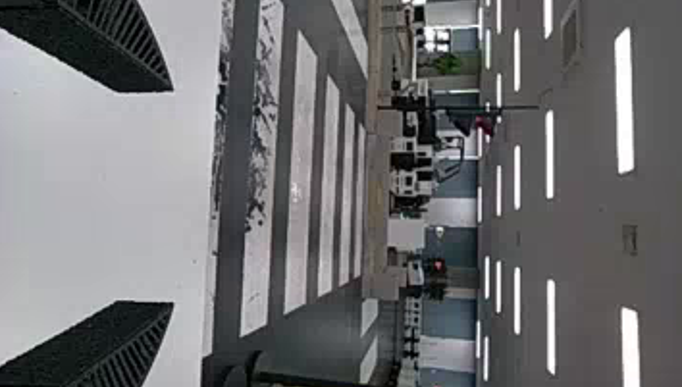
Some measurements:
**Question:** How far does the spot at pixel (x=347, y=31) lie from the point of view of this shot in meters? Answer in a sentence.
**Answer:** The camera depth at the spot at pixel (x=347, y=31) is 5.16 m.

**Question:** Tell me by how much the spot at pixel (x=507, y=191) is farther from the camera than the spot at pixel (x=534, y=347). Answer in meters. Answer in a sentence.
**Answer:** How much farther the spot at pixel (x=507, y=191) is than the spot at pixel (x=534, y=347) from the camera: 2.52 m.

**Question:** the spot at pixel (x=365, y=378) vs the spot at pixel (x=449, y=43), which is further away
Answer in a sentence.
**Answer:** Of the spot at pixel (x=365, y=378) and the spot at pixel (x=449, y=43), the one farther from the camera is the spot at pixel (x=449, y=43).

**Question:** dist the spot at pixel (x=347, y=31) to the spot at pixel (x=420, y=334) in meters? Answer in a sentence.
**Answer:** The vector from the spot at pixel (x=347, y=31) to the spot at pixel (x=420, y=334) has a length of 11.35 m.

